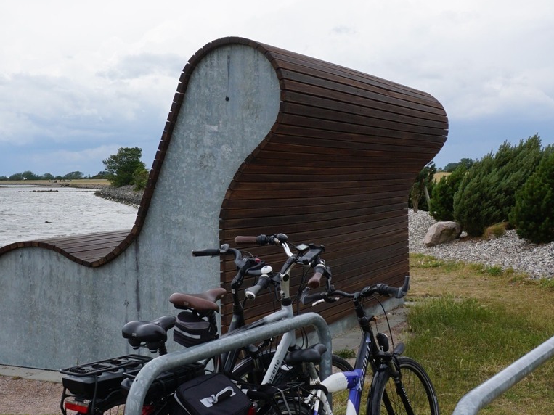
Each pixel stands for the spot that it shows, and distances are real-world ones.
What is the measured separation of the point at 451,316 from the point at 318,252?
16.7 ft

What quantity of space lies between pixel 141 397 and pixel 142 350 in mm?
4576

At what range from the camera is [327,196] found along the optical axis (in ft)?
25.2

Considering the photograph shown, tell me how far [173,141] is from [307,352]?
3.35m

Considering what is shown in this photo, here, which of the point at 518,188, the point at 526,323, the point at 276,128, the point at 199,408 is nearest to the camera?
the point at 199,408

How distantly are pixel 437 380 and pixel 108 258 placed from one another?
304 cm

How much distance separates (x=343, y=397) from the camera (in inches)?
220

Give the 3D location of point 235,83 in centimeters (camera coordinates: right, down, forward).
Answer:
(-34, -102, 610)

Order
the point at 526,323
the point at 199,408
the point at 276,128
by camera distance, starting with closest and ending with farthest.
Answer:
the point at 199,408 < the point at 276,128 < the point at 526,323

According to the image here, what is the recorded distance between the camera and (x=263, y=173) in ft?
20.7

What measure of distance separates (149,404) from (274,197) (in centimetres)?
389

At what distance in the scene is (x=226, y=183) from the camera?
6.14m

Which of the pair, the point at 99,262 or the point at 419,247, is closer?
the point at 99,262

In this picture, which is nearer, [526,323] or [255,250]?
[255,250]

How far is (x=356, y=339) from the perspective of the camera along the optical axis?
7.97 m

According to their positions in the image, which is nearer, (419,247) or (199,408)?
(199,408)

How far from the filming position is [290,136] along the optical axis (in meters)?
6.24

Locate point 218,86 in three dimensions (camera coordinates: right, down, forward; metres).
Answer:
(-0.48, -1.01, 6.19)

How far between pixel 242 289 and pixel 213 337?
113 inches

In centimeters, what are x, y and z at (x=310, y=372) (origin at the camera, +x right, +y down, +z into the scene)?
(16, 82, 364)

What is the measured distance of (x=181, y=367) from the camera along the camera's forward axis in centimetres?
303

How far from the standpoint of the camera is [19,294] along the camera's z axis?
7134 mm

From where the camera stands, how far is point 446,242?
18278 mm
